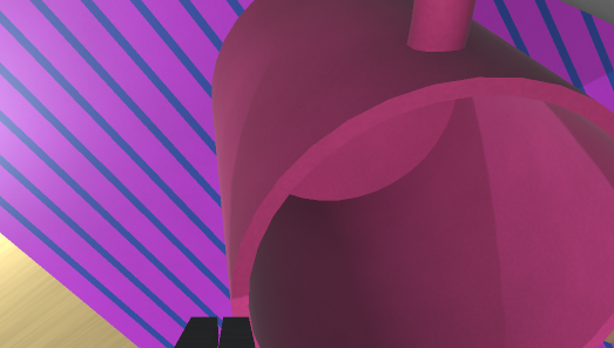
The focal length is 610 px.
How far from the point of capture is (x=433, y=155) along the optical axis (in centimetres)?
19.7

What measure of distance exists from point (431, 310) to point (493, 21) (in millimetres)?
89

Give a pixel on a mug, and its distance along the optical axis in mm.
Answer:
(425, 203), 186 mm

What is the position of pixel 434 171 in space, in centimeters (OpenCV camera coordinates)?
(4.0, -0.1, 19.2)

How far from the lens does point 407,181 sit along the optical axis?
0.199 m

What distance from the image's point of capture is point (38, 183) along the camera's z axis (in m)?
0.185

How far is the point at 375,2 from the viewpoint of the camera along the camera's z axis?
13.0 cm

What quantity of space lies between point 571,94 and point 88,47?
0.127 meters

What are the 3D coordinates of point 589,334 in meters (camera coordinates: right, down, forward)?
(0.056, 0.032, 0.126)

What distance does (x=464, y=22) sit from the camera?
9.9 centimetres

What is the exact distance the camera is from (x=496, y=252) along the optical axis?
15.6 cm

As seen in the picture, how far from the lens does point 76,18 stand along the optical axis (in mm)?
163

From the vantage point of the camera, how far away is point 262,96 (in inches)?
4.72
